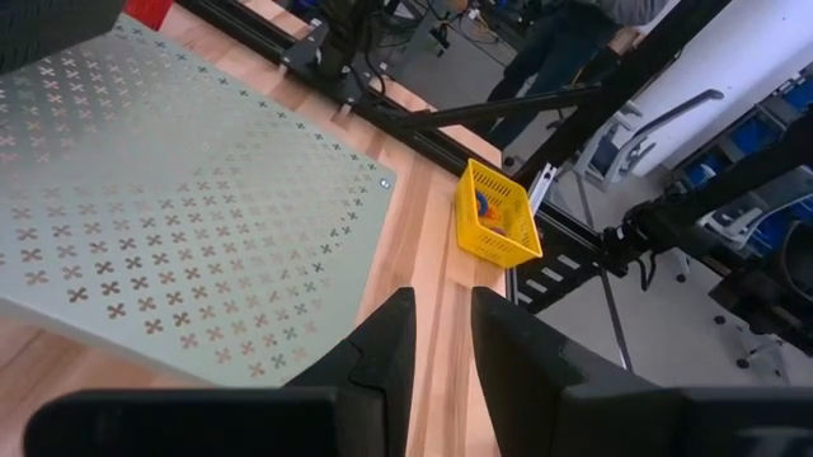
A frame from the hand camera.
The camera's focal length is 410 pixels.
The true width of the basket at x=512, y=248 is 13 cm.
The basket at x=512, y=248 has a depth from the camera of 56 cm.
